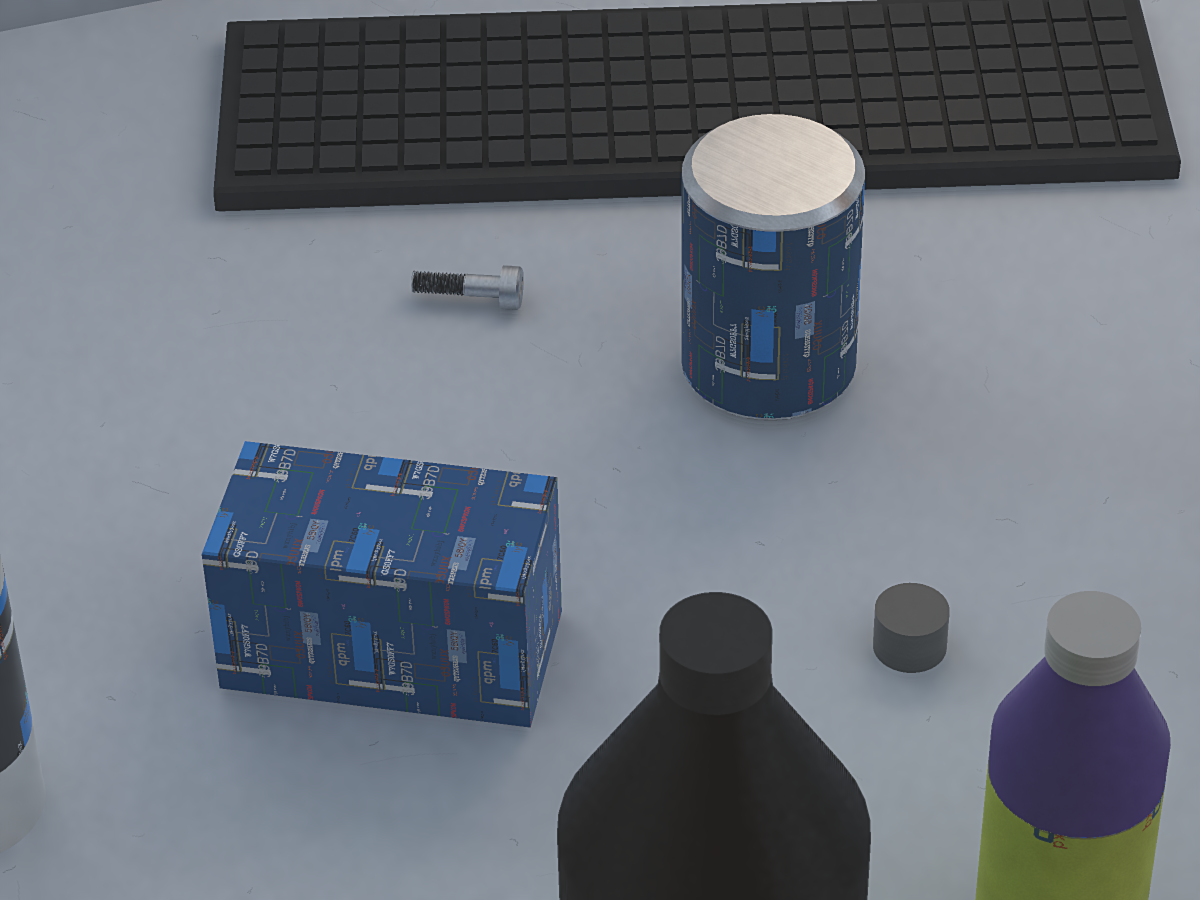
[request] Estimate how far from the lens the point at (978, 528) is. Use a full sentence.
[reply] In this image, the depth of the point at (978, 528) is roughly 1.37 meters.
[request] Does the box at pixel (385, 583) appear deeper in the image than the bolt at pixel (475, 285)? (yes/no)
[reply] no
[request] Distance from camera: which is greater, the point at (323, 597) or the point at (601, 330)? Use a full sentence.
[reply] Of the point at (323, 597) and the point at (601, 330), the more remote from the camera is the point at (601, 330).
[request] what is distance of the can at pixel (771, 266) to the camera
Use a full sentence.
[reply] The range from the camera to the can at pixel (771, 266) is 1.35 meters.
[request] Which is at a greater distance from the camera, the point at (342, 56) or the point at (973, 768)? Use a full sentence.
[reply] Of the point at (342, 56) and the point at (973, 768), the one with the larger depth is the point at (342, 56).
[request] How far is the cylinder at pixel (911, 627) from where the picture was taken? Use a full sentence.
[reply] Along the camera's viewing axis, the cylinder at pixel (911, 627) is 1.30 meters out.
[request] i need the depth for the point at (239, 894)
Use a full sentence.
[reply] Looking through the camera, the point at (239, 894) is about 1.23 meters away.
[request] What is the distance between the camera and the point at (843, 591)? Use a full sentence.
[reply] The point at (843, 591) appears at a camera distance of 1.34 meters.
